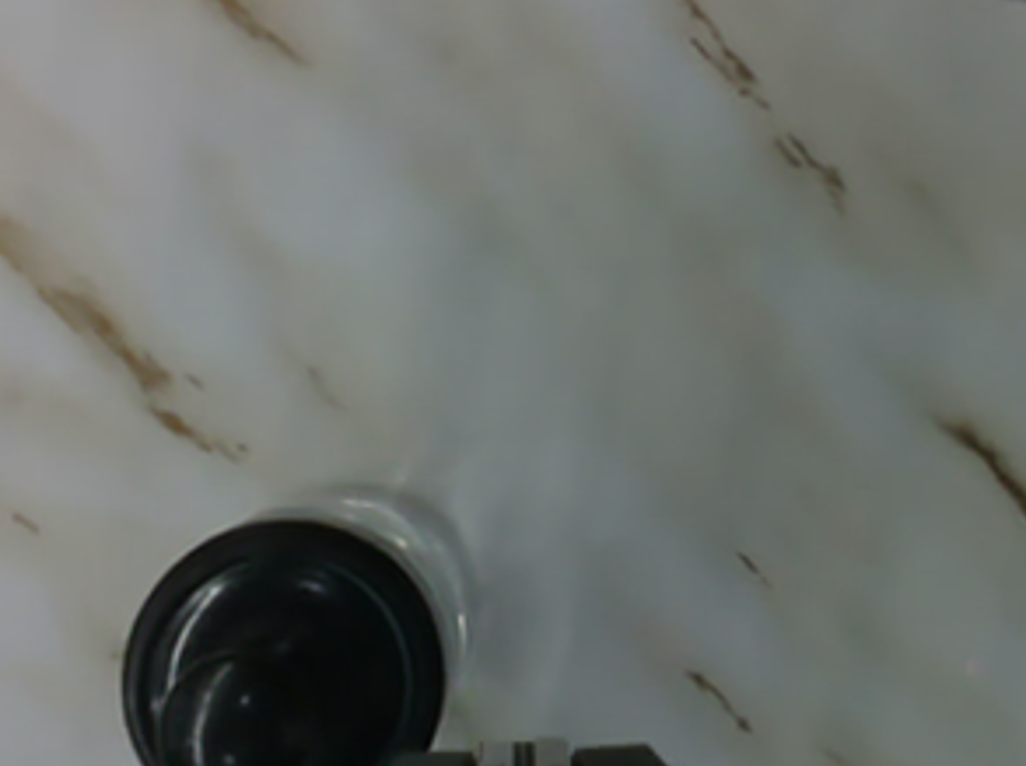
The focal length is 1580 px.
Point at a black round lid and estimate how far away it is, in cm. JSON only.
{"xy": [281, 662], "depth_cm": 28.7}
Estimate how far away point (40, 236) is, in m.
0.43
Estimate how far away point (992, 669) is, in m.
0.43
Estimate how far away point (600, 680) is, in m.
0.43
